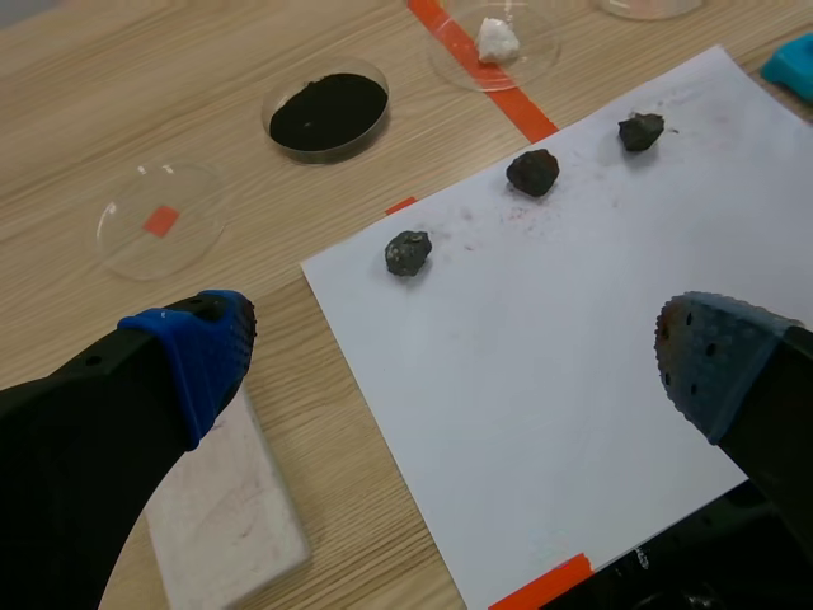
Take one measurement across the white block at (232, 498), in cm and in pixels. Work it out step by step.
Actual span ≈ 6.4 cm
Edges: (149, 532), (281, 479)
Apparent span = √((281 - 149)² + (532 - 479)²) = 142 px
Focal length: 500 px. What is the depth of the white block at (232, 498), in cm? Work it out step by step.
Depth = focal length × actual span / apparent span = 500 × 6.4 / 142 = 22.5 cm
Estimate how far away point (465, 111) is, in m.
0.331
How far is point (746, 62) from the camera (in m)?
0.316
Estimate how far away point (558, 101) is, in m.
0.324
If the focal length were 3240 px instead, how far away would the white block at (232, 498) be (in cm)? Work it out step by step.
Depth = focal length × actual span / apparent span = 3240 × 6.4 / 142 = 146.0 cm
